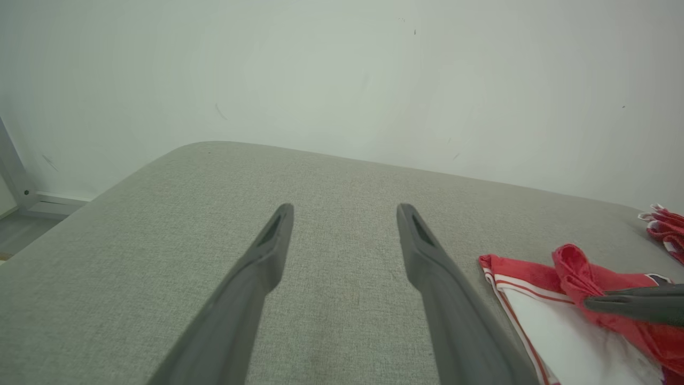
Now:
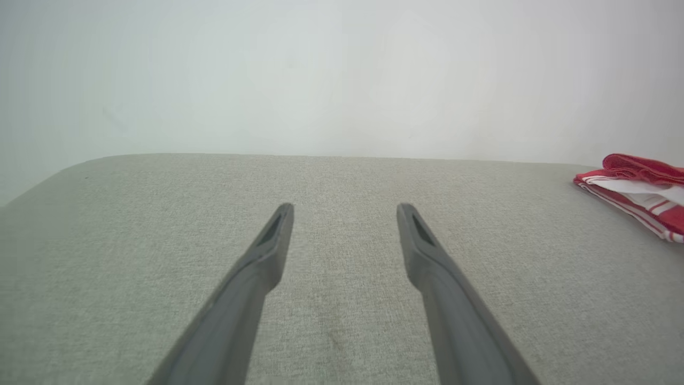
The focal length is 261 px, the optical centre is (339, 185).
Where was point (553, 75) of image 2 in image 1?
[599, 116]
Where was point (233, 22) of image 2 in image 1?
[324, 48]
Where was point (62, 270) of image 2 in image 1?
[210, 208]
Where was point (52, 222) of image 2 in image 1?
[193, 178]
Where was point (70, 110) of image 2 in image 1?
[188, 102]
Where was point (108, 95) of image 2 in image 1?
[219, 93]
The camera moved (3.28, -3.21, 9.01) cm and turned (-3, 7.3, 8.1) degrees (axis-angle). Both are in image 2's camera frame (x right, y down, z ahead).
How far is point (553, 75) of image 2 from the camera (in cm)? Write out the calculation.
In image 1: (599, 116)
Lens distortion: too large to triangulate
Depth by eye ~ 56.4 cm
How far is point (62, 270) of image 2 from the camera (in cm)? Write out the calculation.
In image 1: (210, 208)
Lens distortion: too large to triangulate
Depth by eye ~ 19.1 cm
